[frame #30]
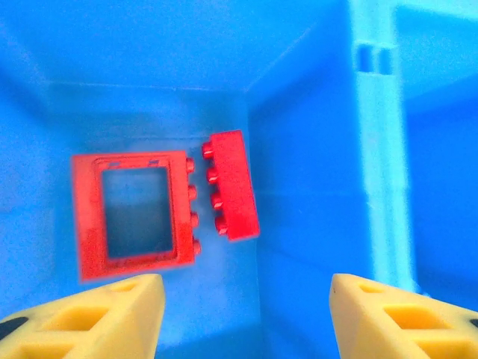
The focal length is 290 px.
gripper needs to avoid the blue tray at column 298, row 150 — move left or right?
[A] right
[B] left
[B] left
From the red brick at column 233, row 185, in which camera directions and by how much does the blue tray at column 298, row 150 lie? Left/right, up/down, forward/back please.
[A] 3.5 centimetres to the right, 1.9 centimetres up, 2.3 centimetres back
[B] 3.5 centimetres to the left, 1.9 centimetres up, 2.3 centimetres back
[A] 3.5 centimetres to the right, 1.9 centimetres up, 2.3 centimetres back
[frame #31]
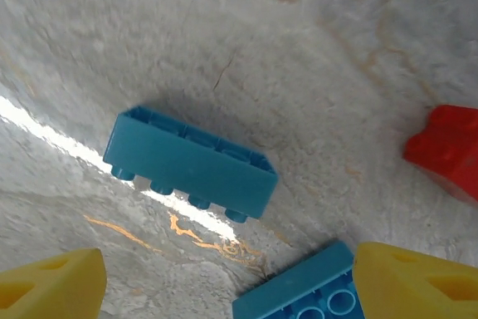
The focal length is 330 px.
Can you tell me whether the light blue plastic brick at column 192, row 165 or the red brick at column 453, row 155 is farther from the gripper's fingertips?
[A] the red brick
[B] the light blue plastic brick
[A] the red brick
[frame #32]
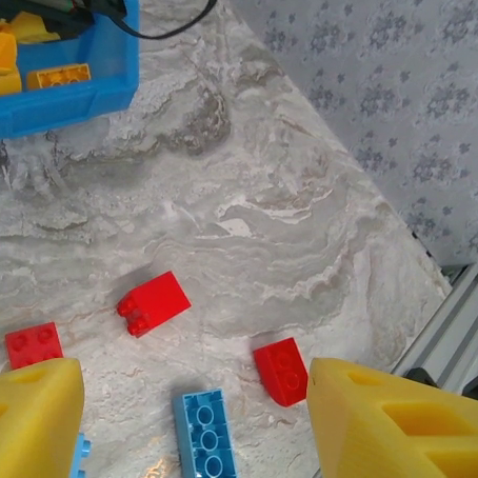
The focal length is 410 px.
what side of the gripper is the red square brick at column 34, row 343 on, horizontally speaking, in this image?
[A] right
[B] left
[B] left
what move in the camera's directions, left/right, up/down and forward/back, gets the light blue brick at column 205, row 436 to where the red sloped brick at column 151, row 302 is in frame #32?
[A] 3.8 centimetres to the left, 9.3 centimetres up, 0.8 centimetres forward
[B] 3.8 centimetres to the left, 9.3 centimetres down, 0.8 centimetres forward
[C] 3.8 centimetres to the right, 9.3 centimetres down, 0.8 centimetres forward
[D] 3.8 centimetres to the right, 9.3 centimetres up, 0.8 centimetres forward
[A] 3.8 centimetres to the left, 9.3 centimetres up, 0.8 centimetres forward
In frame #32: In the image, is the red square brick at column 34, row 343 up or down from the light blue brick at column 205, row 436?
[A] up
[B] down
[A] up
